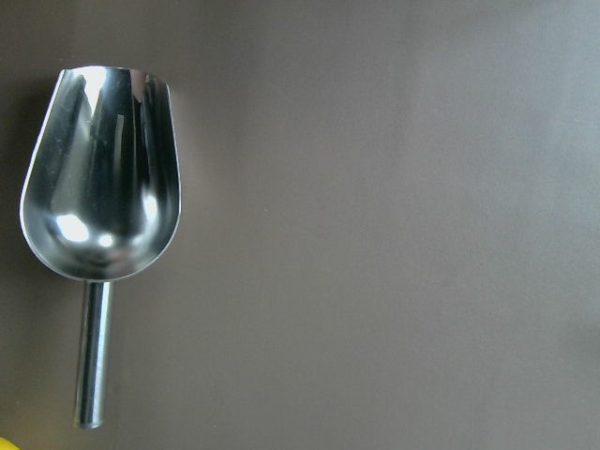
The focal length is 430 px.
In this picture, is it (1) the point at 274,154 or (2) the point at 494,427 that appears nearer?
(1) the point at 274,154

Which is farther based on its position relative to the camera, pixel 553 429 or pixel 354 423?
pixel 553 429

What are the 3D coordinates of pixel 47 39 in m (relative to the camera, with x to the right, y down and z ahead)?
(-0.175, -0.127, 0.298)

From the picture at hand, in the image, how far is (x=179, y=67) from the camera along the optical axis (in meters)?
0.313

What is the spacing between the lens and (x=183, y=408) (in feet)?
1.123

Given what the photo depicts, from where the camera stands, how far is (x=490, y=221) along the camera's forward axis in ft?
1.189

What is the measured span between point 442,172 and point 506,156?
0.058 meters

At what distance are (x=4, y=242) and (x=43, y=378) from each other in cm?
10.6

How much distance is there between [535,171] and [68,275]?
0.362 meters

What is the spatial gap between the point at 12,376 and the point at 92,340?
0.101 metres

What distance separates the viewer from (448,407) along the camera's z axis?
37.7 centimetres

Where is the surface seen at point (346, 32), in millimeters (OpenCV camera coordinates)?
(34, -145, 327)

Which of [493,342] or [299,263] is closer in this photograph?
[299,263]

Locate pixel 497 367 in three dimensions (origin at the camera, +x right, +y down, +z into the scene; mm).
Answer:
(172, 127, 379)

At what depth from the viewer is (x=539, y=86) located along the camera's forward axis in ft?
1.164

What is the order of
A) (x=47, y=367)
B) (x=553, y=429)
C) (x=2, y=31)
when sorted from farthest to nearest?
1. (x=553, y=429)
2. (x=47, y=367)
3. (x=2, y=31)

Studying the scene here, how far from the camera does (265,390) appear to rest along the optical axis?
35.0 cm

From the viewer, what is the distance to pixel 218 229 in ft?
1.084

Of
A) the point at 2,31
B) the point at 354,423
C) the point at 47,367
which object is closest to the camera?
the point at 2,31

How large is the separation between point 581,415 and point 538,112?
0.918ft

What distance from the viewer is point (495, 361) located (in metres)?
0.378

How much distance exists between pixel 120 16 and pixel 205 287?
20.4 cm

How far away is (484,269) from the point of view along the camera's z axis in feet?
1.202
